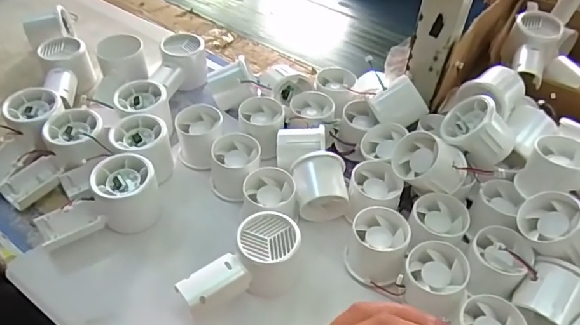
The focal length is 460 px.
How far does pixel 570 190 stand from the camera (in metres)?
0.411

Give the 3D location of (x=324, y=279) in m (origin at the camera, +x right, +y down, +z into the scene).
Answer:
(0.032, 0.110, 0.429)

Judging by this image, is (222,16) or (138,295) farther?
(222,16)

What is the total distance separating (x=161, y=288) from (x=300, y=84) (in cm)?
29.3

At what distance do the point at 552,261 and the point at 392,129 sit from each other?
0.196 metres

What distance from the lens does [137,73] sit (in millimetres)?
581

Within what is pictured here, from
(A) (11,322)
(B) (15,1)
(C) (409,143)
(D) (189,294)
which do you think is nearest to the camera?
(D) (189,294)

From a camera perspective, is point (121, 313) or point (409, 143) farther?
point (409, 143)

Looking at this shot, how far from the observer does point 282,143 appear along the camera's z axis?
1.583ft

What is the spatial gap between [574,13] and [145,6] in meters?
0.664

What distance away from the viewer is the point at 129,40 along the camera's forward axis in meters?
0.581

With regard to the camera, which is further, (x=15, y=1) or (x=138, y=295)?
(x=15, y=1)

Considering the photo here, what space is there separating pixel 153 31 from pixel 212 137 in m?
0.310

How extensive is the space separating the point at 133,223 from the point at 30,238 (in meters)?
0.099

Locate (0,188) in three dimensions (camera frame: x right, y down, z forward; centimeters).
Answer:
(-29.2, 2.6, 46.4)

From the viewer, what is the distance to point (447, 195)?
442 mm

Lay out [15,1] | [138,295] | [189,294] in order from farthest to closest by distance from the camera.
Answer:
[15,1] > [138,295] > [189,294]

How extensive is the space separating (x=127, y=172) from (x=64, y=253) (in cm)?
9.7

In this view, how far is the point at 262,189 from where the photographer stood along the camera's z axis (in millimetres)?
455

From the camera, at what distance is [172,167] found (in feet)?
1.698

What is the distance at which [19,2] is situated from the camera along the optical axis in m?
0.736

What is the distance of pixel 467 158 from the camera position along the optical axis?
0.462m

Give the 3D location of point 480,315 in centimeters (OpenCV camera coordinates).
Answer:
(15.6, 12.5, 37.5)
